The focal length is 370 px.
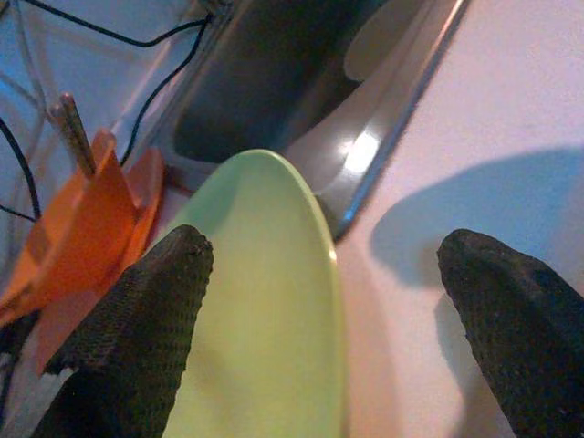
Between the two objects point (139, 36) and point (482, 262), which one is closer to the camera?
point (482, 262)

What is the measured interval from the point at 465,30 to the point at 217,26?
0.414m

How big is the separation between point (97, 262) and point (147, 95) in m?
0.307

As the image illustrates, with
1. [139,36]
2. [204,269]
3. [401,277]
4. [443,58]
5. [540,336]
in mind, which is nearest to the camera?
[540,336]

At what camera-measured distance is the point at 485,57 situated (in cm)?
15.6

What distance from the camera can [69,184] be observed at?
41.2cm

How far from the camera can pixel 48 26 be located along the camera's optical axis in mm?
442

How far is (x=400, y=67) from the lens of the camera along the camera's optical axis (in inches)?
7.36

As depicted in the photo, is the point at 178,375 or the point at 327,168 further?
the point at 327,168

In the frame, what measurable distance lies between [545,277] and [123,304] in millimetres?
79

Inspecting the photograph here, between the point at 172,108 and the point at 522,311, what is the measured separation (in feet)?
1.637

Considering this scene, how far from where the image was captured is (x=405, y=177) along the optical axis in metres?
0.157

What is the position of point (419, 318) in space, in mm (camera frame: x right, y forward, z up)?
(43, 127, -32)

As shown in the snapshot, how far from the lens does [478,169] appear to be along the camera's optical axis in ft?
0.447

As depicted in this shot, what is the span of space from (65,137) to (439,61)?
0.222 m

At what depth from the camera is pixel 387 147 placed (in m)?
0.170

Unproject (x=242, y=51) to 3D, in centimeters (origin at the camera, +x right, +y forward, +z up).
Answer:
(-6.8, 49.0, 23.1)

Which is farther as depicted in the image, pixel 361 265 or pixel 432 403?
pixel 361 265

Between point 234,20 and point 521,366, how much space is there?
0.526 metres

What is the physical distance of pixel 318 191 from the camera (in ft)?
0.621

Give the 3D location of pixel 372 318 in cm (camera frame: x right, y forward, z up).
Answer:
(3.0, 13.8, -3.5)

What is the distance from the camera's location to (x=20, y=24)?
429mm

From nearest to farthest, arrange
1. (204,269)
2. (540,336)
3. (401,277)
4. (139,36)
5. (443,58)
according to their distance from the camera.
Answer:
1. (540,336)
2. (204,269)
3. (401,277)
4. (443,58)
5. (139,36)
